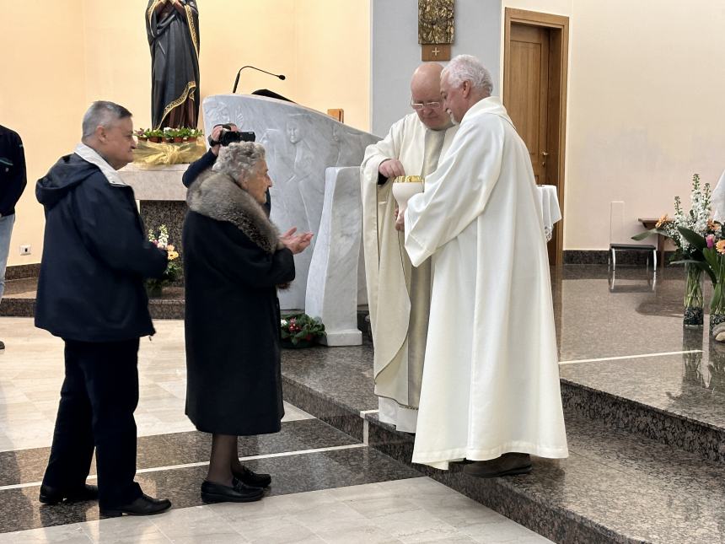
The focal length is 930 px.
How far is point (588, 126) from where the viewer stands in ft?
36.3

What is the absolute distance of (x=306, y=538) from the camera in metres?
3.27

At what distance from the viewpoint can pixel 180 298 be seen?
28.0ft

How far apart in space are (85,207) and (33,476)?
135cm

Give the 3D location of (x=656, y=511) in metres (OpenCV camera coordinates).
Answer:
(0.98, 0.80, 3.08)

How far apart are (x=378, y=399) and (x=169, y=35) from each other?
23.6 ft

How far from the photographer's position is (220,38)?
12.0m

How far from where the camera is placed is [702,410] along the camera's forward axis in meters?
3.78

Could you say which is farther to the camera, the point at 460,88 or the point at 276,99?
the point at 276,99

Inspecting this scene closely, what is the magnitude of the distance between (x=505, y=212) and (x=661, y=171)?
8452 millimetres

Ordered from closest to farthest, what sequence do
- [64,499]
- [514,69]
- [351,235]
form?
[64,499]
[351,235]
[514,69]

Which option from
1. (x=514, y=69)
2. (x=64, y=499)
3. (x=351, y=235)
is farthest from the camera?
(x=514, y=69)

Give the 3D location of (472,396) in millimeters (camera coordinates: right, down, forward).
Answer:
(402, 456, 3383)

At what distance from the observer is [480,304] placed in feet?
11.2

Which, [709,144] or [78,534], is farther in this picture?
[709,144]

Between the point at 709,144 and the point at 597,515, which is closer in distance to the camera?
the point at 597,515

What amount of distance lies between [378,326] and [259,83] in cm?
879

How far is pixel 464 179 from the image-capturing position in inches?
134

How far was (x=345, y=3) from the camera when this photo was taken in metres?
11.5

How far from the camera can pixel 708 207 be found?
6.05 metres

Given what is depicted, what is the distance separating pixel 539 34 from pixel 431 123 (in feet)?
24.0

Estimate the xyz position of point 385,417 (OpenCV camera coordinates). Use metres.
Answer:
(0.11, 0.68, 4.32)

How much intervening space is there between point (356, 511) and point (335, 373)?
6.07ft
